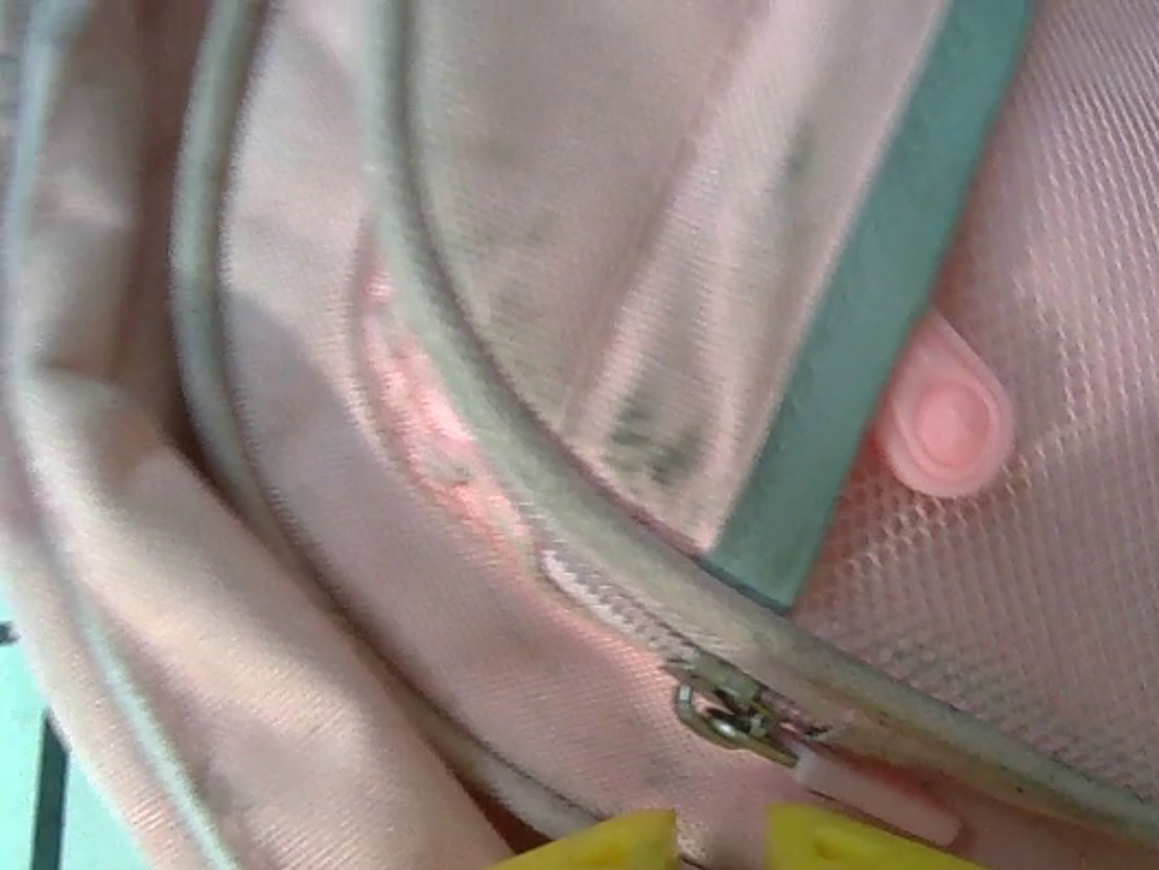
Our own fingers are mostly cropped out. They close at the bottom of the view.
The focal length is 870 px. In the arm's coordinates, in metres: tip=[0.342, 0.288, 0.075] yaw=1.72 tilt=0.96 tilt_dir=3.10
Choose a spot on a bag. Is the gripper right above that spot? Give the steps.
Bag: at (366, 481)
Going straight down, the gripper lands at: (710, 856)
Offset right in the picture ≈ -0.043 m
Offset up in the picture ≈ 0.042 m
Picture right, in the arm's axes = (cos(yaw), sin(yaw)) = (cos(1.72), sin(1.72)) = (-0.149, 0.989)
Picture up, in the arm's axes = (-sin(yaw), cos(yaw)) = (-0.989, -0.149)
Move = offset right * picture right + offset up * picture up = -0.043 * (-0.149, 0.989) + 0.042 * (-0.989, -0.149) = (-0.035, -0.049) m
Goal = tip + move = (0.342, 0.288) + (-0.035, -0.049) = (0.307, 0.239) m
Distance to move = sqrt((-0.035)^2 + (-0.049)^2) = 0.060 m
Lined up (within 0.02 m)? 0.060 >= 0.02, so no
